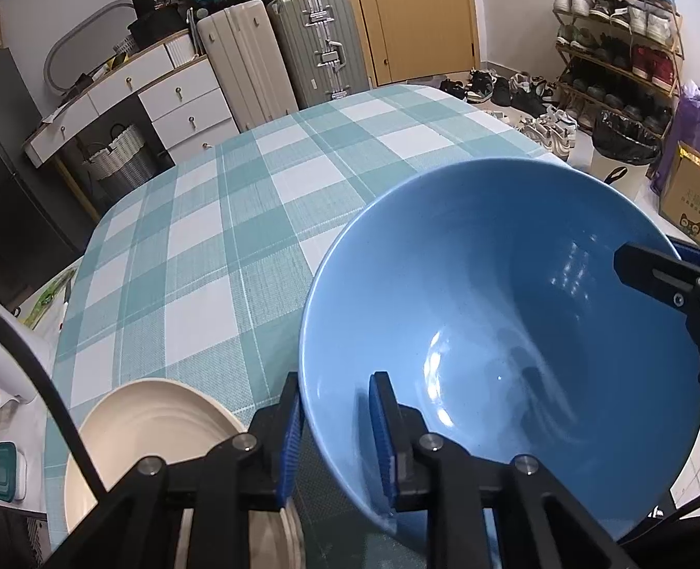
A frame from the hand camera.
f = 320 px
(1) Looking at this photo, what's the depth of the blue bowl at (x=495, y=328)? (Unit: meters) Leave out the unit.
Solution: 0.172
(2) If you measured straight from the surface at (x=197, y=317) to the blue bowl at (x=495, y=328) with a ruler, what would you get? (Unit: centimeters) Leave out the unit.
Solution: 24.1
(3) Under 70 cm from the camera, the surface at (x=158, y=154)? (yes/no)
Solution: no
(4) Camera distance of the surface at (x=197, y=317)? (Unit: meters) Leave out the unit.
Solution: 0.263
